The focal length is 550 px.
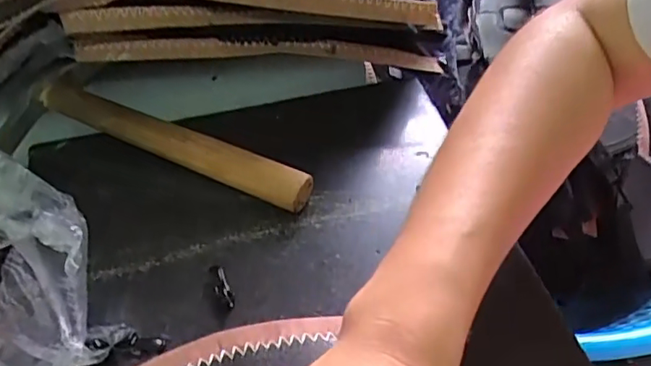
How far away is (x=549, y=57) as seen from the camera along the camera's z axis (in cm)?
28.0

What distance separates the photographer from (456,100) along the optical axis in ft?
1.738

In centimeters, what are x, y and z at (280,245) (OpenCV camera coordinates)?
(-2.7, 3.8, 33.6)

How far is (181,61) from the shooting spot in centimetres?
41.6

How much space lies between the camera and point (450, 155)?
0.847 feet

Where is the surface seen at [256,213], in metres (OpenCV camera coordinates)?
(-0.044, 0.019, 0.352)

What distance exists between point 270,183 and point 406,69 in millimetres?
162

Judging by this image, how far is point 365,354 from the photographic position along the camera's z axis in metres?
0.197

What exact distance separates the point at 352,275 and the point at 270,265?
0.049 metres

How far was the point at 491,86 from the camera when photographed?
28.9 cm

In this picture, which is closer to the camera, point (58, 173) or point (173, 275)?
point (173, 275)

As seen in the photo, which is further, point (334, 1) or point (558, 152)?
point (334, 1)

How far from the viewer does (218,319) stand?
0.301m

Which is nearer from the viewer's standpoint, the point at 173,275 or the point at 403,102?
the point at 173,275

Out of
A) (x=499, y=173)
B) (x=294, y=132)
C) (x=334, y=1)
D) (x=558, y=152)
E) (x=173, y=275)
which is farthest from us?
(x=294, y=132)

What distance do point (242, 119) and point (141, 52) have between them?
89 millimetres

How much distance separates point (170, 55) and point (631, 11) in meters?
0.301

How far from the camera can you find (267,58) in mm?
413

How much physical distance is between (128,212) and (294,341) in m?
0.150

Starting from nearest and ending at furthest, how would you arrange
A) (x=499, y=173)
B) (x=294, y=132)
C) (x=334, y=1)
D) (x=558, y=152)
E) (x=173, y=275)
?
1. (x=499, y=173)
2. (x=558, y=152)
3. (x=173, y=275)
4. (x=334, y=1)
5. (x=294, y=132)

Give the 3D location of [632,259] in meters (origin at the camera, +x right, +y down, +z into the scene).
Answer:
(0.328, 0.082, 0.591)

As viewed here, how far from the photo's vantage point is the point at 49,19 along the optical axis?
378mm

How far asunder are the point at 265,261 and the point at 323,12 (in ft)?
0.582
